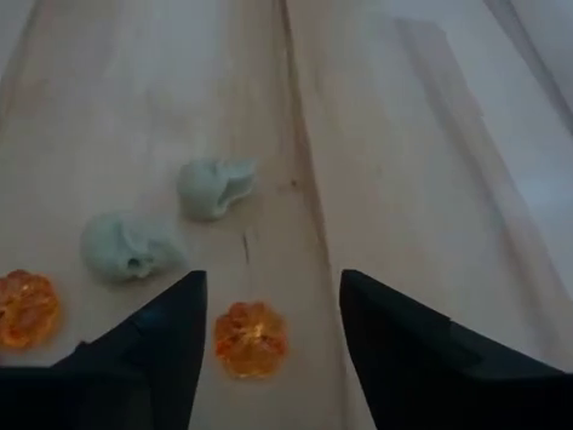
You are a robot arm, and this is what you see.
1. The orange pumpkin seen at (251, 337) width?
2.2 cm
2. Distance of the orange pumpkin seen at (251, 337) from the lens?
11.9 cm
